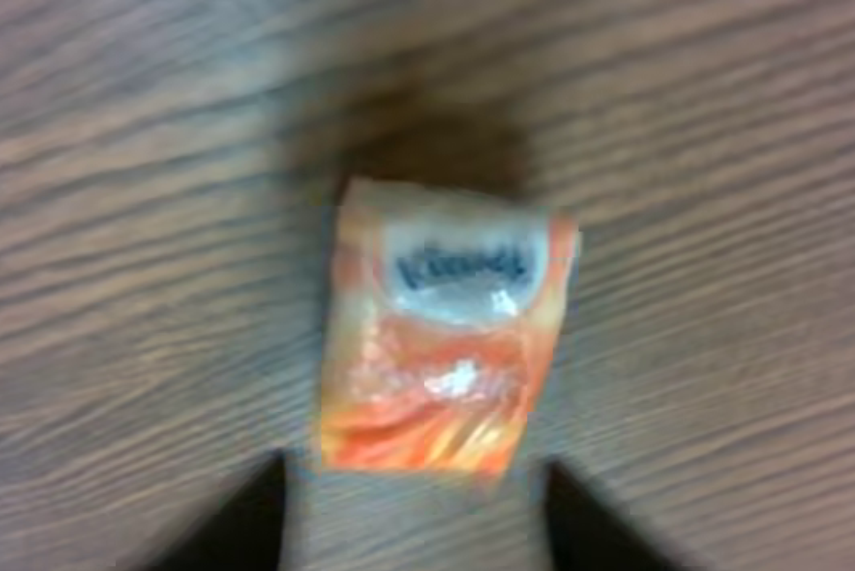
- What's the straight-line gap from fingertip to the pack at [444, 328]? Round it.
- About 1 in.
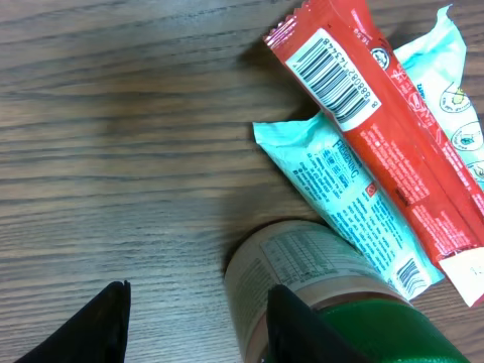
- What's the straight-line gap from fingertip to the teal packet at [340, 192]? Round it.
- About 3 in.
